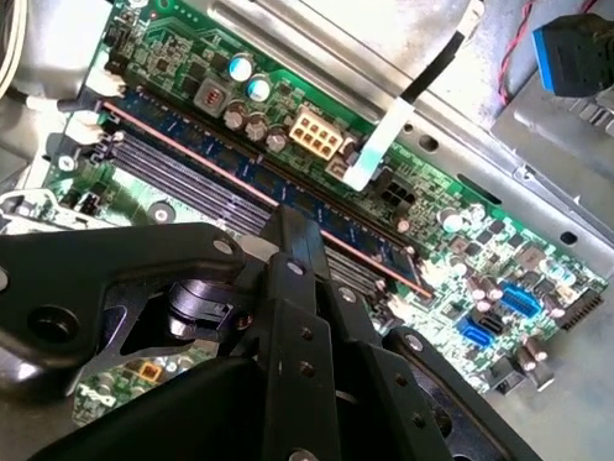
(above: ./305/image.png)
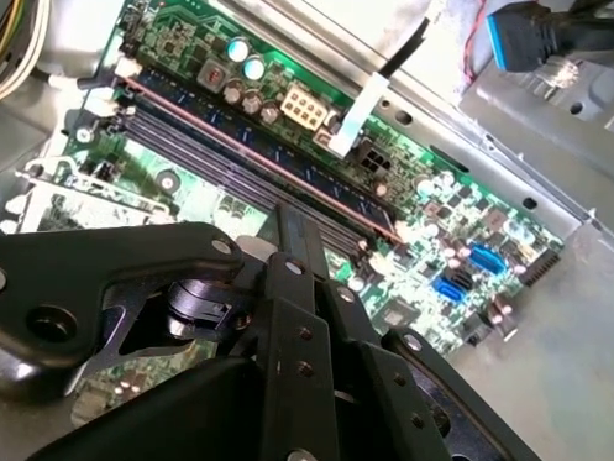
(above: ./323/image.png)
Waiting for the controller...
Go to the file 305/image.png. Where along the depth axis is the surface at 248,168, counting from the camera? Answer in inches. 7.0
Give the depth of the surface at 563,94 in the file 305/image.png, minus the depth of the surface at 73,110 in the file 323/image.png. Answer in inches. -2.5
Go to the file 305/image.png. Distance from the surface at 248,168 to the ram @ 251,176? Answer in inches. 0.2
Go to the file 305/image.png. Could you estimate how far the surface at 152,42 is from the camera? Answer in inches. 7.0
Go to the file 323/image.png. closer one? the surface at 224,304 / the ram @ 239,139 surface at 224,304
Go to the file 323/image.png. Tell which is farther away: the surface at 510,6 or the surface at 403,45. surface at 403,45
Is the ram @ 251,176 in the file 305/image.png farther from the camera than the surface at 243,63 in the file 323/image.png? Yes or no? No.
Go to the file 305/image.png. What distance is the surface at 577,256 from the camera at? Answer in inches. 9.3
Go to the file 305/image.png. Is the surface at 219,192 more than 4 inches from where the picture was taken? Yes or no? Yes.
